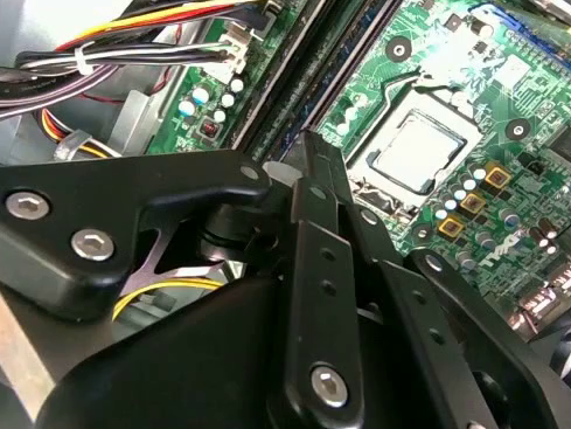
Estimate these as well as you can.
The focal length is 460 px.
> Need depth of the dark blue-black flat memory stick at (345, 43) from the camera. Give it in m.
about 0.205m
> Find the depth of point (162, 228). Give it in m.
about 0.099m
> What distance is point (446, 88) from the camera at? Give it in m.
about 0.220m
> As seen in the photo, which lies farther from the camera: point (326, 274) or point (145, 63)?
point (145, 63)
> Guess how far point (529, 320) is from the lens. Give it in m.
about 0.288m
> Please tell me the depth of point (160, 325) as seen from the camera. Give it in m.
about 0.072m
